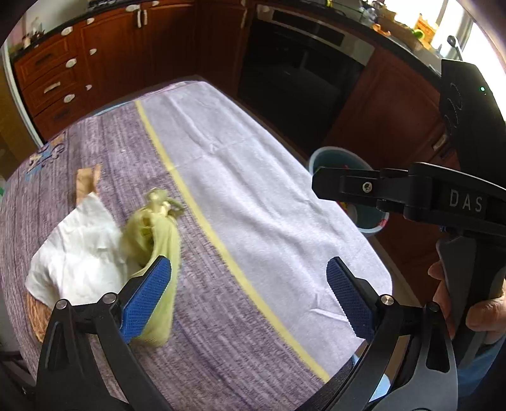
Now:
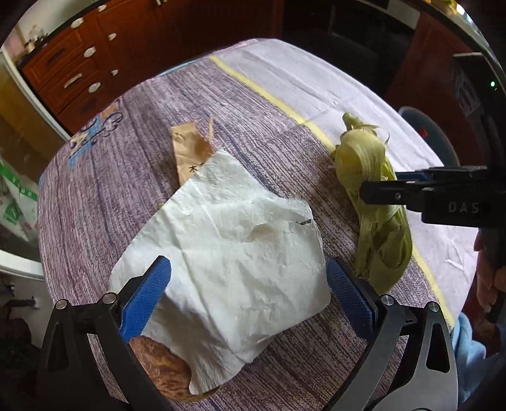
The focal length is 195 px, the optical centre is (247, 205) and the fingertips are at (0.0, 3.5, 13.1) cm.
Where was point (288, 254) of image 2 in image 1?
[106, 270]
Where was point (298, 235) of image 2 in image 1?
[113, 261]
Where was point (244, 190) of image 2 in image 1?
[103, 221]
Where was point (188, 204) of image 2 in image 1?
[72, 225]
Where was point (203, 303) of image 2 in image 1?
[61, 284]
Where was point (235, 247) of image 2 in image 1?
[87, 257]
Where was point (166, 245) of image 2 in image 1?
[59, 248]
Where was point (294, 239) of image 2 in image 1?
[111, 262]
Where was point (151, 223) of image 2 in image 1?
[53, 233]
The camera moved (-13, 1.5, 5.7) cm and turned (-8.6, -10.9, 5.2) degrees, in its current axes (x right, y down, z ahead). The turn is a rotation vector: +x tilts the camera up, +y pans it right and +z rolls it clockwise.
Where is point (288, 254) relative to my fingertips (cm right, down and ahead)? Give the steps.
Match in image 1: (106, 270)
Lens distortion: too large to triangulate
Depth ≈ 12.8 cm
Right of the camera = (x - centre x) × depth / focal length = (288 - 247) × 12.8 / 195 = 2.7 cm
Down from the camera = (y - centre y) × depth / focal length = (254 - 205) × 12.8 / 195 = 3.2 cm
From the fingertips = (right, down, depth) - fingertips = (2.7, 3.2, 12.8) - (0.0, 3.5, 13.1) = (2.7, -0.3, -0.3) cm
Between the fingers? maybe
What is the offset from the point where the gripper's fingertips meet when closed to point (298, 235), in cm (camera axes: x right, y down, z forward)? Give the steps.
Match in image 1: (113, 261)
Lens distortion: too large to triangulate
Depth ≈ 13.2 cm
Right of the camera = (x - centre x) × depth / focal length = (298 - 247) × 13.2 / 195 = 3.5 cm
Down from the camera = (y - centre y) × depth / focal length = (235 - 205) × 13.2 / 195 = 2.0 cm
From the fingertips = (right, down, depth) - fingertips = (3.5, 2.0, 13.2) - (0.0, 3.5, 13.1) = (3.5, -1.5, 0.1) cm
Between the fingers? maybe
